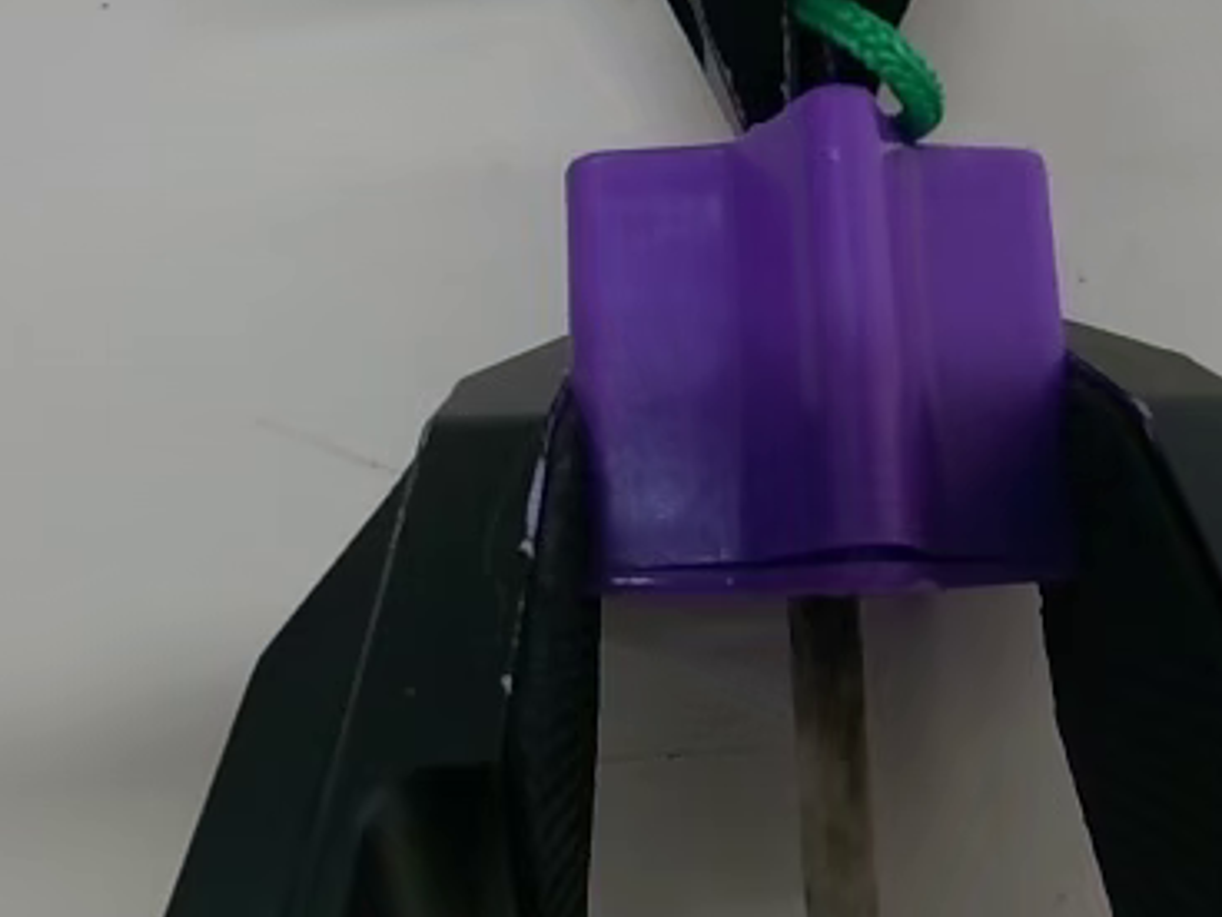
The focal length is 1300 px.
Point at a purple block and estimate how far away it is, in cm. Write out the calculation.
Location: (818, 323)
Edge pixels: (807, 95), (827, 593)
Size in the image = sqrt((827 - 807)^2 + (593 - 95)^2) = 498 px
True size ≈ 3.0 cm
Depth = focal length * true size / size in the image = 1300 * 3.0 / 498 = 7.8 cm
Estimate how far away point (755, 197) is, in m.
0.08
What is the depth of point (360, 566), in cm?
6.9
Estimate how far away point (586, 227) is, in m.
0.09
